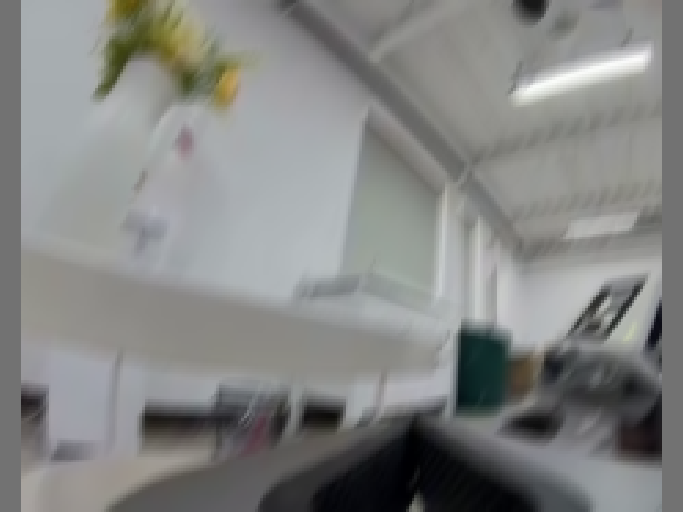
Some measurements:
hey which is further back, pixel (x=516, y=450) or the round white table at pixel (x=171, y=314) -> It's the round white table at pixel (x=171, y=314).
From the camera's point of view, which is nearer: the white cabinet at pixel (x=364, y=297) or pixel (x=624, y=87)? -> It looks like the white cabinet at pixel (x=364, y=297) is nearer.
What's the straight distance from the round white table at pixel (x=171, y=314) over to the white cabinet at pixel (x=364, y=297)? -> My estimate is 4.0 ft.
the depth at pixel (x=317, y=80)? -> That's 6.5 ft.
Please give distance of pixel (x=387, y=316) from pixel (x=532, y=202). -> Roughly 13.1 ft in a straight line.
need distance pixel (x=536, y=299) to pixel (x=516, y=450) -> Around 19.4 ft.
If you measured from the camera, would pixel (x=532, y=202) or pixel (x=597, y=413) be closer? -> Pixel (x=597, y=413) is nearer.
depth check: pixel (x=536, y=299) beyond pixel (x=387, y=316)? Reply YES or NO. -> YES
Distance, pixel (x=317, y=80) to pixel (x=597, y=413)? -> They're about 7.8 ft apart.
